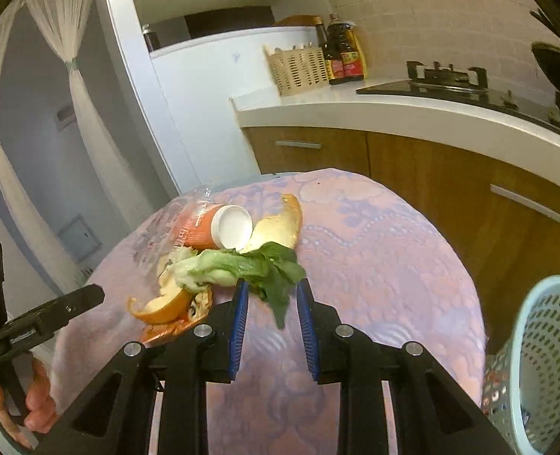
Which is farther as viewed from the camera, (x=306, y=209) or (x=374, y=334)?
(x=306, y=209)

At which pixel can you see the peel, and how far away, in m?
[278,223], 0.259 m

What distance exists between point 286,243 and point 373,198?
143mm

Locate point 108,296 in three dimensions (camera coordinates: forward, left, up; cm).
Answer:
(28.2, 26.9, -10.9)

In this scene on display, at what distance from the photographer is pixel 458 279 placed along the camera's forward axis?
0.538 feet

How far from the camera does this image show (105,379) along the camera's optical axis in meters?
0.04

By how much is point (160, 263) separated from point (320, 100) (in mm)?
407

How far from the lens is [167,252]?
0.817ft

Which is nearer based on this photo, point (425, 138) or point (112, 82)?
point (425, 138)

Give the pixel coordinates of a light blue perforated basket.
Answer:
(539, 363)

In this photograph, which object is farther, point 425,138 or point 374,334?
point 425,138

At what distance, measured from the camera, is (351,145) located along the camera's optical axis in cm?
40.6

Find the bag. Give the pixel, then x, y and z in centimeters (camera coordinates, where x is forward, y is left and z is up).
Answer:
[161, 226], at (26.7, 14.9, 0.1)

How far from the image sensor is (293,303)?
204 mm

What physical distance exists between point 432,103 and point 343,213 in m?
0.23

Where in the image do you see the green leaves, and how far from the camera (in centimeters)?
(275, 272), 18.8 centimeters

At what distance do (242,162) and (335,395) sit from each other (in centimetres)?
65.8

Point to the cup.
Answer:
(221, 226)

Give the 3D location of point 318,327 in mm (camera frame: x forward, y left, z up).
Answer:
(82, -15, -38)

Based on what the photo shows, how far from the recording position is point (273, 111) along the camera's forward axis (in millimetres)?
500

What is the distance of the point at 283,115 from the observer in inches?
19.07

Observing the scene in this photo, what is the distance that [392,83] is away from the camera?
426 mm

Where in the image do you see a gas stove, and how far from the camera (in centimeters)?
(445, 79), 35.1 centimeters
